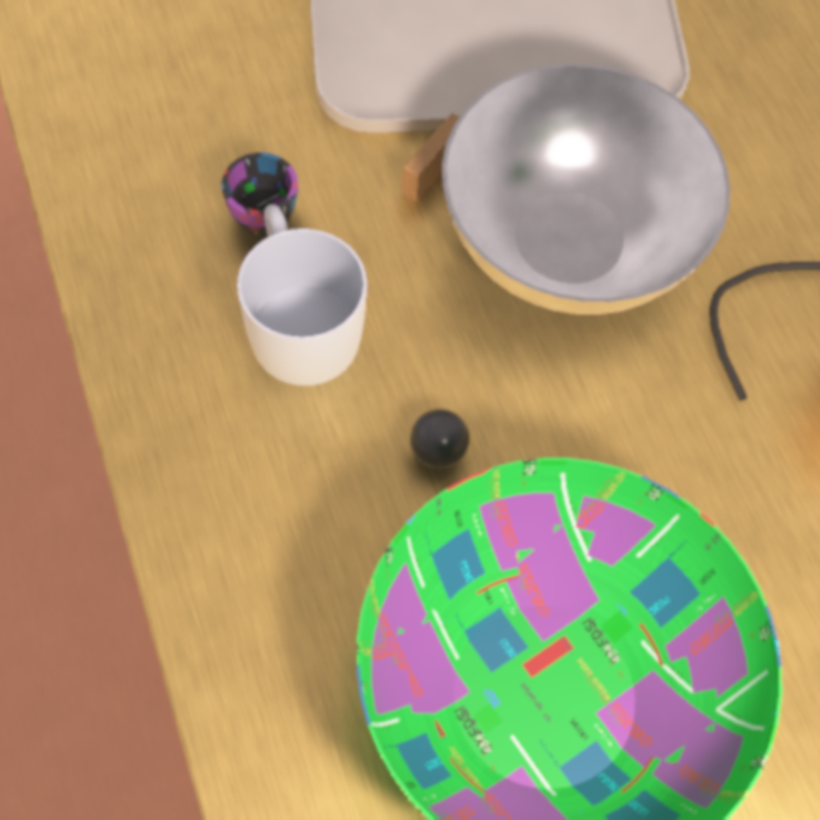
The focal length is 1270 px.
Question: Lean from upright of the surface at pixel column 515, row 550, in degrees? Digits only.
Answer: 40

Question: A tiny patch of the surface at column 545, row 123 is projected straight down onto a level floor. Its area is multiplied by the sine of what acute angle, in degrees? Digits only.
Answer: 32

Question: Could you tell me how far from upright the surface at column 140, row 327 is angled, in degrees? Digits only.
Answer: 90

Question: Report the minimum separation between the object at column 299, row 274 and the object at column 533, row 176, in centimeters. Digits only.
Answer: 6.9

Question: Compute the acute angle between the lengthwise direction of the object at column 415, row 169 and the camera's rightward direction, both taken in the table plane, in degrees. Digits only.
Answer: 54

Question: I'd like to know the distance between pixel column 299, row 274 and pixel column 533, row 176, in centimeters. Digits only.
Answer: 19.6

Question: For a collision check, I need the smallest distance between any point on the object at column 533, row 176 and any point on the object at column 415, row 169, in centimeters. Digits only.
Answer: 2.3

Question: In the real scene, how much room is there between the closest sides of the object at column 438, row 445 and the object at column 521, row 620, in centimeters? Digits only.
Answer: 6.4

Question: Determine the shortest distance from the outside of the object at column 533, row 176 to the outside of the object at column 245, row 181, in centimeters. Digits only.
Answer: 10.6

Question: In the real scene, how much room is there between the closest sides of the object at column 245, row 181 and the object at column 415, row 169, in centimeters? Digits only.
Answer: 7.7

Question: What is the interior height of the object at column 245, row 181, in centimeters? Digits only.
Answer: 3.1

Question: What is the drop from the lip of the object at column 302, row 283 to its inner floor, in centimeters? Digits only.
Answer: 6.5

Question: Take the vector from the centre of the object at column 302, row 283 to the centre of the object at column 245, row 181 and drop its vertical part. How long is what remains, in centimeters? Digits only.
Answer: 10.8

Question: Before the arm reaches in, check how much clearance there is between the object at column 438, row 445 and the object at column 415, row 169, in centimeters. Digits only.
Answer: 18.0

